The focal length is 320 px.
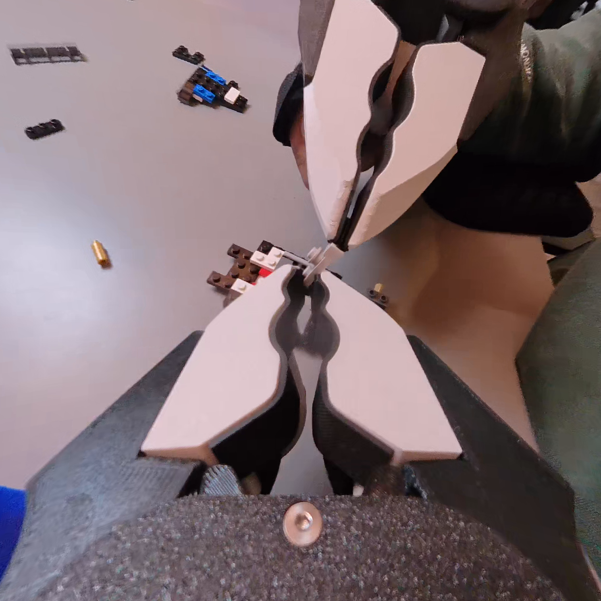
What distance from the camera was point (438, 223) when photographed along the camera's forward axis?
0.27 meters

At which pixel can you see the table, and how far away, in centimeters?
(72, 191), 21.1 centimeters

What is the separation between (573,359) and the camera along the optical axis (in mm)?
182

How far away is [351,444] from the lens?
0.219 ft

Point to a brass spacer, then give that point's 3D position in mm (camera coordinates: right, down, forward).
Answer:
[101, 254], at (-114, -26, 186)

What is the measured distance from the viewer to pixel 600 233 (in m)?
0.33

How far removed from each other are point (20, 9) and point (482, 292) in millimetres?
469

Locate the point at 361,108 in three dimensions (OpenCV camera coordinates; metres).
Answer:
(0.022, -0.069, 0.115)

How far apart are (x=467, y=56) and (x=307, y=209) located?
0.14m

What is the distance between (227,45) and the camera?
0.34 m

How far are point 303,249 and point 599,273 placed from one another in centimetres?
18.6

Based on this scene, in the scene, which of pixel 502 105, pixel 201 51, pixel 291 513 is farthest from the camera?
pixel 201 51

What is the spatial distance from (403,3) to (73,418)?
227mm

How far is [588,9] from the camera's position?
0.73 metres

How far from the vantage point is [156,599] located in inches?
1.63

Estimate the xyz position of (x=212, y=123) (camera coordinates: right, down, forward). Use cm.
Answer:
(-7.3, -14.8, 27.2)

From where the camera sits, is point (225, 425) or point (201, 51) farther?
point (201, 51)

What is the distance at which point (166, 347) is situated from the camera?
173mm

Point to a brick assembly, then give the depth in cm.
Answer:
[247,267], 20.0 cm
